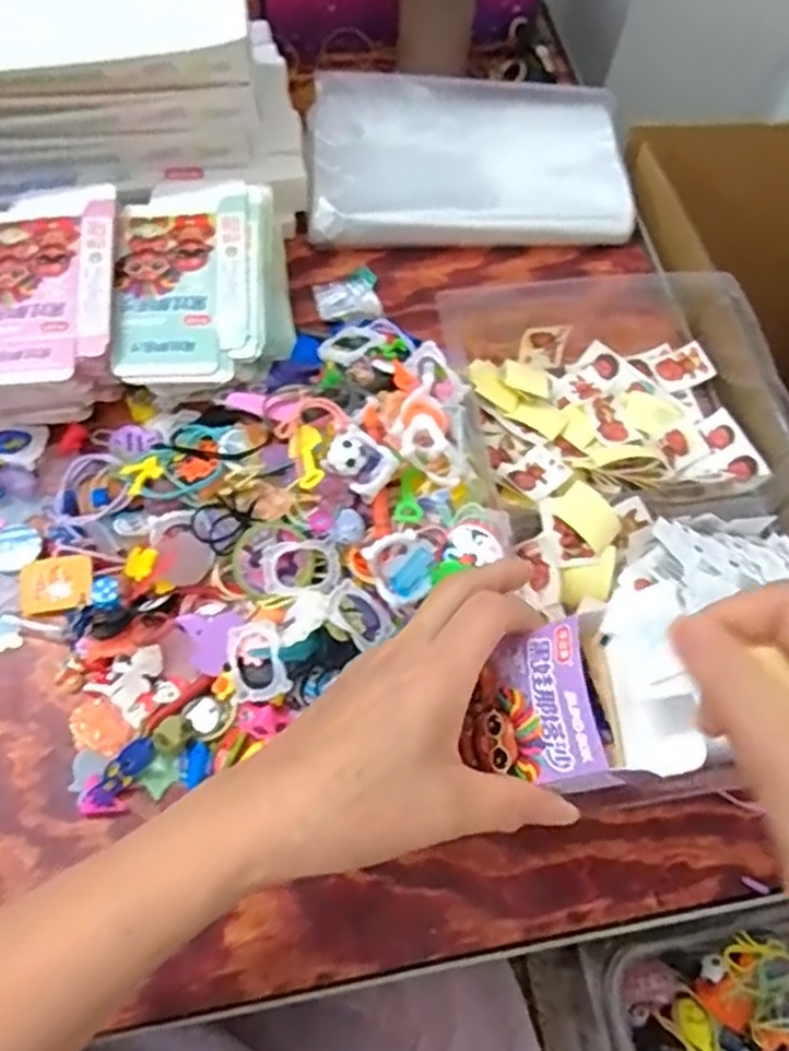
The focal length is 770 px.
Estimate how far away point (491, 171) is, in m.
0.592
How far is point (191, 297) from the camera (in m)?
0.487
